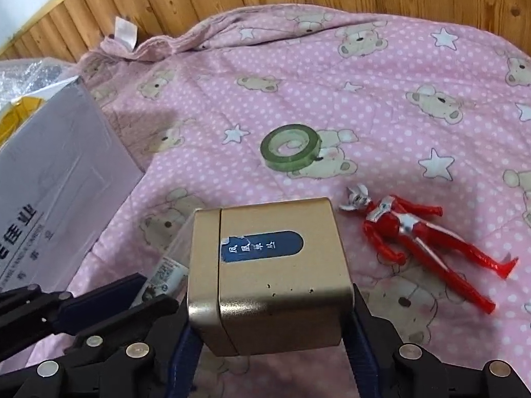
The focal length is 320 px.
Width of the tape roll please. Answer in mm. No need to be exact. roughly 48 mm
